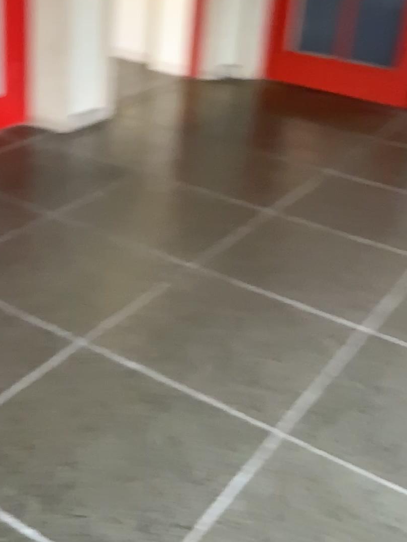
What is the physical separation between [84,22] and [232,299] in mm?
2050

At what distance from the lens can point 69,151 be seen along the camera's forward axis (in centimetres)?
407

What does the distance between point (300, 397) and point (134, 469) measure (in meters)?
0.59

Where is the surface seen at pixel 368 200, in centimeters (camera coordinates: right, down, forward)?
(77, -33, 385)

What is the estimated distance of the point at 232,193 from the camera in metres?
3.77

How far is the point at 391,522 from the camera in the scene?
6.70ft

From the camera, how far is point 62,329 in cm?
261

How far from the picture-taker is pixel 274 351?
264 cm

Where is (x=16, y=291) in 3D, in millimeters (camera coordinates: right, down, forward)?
(-643, 71, 2784)

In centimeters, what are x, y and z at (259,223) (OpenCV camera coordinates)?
(24, -20, 349)

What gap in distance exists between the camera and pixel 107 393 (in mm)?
2352

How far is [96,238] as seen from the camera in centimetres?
321

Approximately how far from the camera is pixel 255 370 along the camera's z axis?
2533 millimetres

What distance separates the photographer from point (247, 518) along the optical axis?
200 cm
